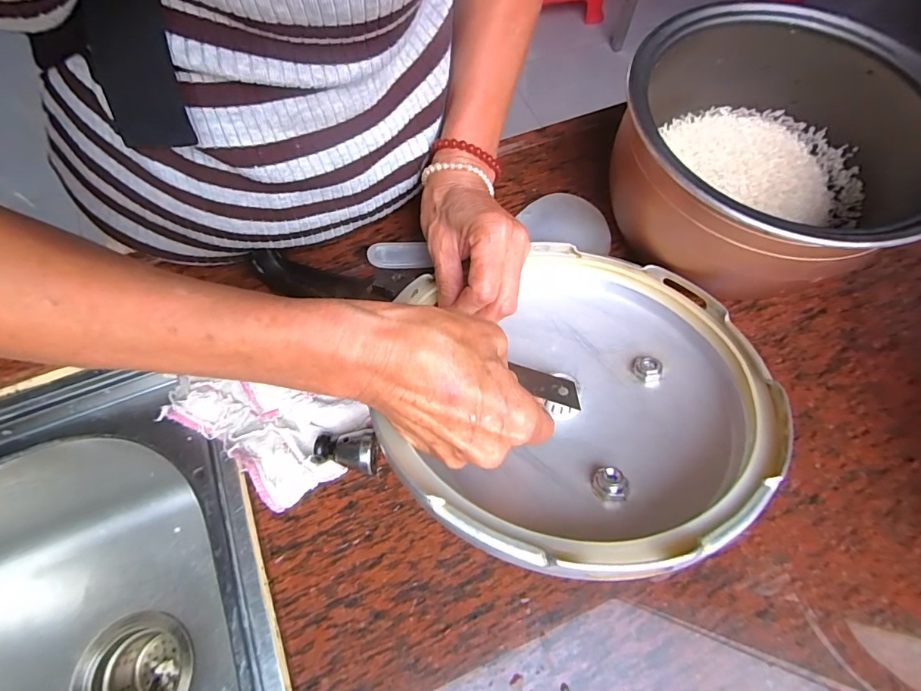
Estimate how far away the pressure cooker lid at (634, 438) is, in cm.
26.0
